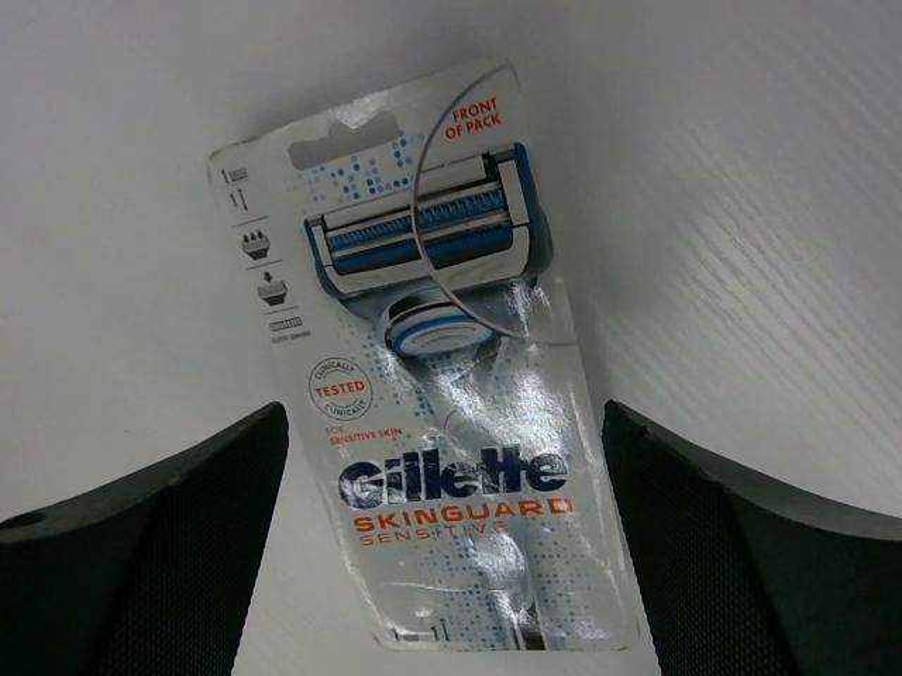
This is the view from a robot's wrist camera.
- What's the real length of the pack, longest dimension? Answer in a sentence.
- Taking its longest dimension, the pack measures about 7.8 in.
